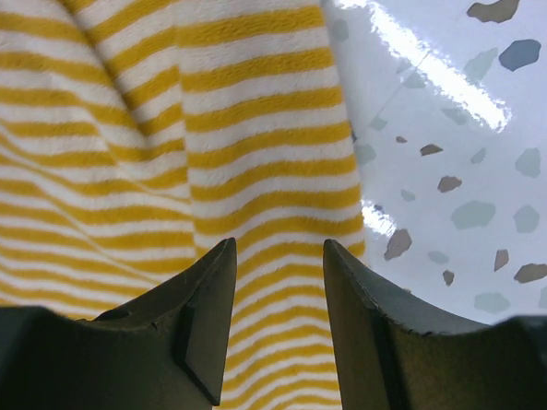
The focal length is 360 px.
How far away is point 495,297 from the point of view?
0.658 ft

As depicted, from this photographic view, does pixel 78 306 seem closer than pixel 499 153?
No

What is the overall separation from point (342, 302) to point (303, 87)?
9.3 centimetres

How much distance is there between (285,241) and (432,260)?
8.2cm

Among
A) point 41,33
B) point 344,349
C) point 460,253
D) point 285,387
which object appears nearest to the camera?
point 344,349

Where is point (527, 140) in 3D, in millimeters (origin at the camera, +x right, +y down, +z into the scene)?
(118, -30, 164)

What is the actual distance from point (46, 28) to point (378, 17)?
14.6 centimetres

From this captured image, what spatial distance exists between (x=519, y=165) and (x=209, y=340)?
6.41 inches

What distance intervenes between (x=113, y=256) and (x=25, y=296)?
0.097 meters

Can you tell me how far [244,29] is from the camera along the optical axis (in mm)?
136

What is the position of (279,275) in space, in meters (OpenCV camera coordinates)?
(0.003, 0.040, 0.203)

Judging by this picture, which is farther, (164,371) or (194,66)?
(194,66)

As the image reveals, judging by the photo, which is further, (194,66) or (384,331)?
(194,66)

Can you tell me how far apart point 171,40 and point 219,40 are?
1.70 inches

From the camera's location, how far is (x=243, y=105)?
150 millimetres

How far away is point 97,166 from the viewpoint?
189 mm

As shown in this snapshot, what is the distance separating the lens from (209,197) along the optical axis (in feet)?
0.542

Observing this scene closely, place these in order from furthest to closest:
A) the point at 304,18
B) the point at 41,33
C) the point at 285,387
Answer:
the point at 285,387, the point at 41,33, the point at 304,18

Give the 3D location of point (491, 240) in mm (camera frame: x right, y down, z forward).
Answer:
(115, 19, 187)

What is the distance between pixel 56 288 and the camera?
0.812ft

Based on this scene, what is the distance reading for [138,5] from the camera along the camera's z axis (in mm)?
164

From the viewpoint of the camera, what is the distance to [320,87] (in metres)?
0.153

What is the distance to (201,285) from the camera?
0.095 meters
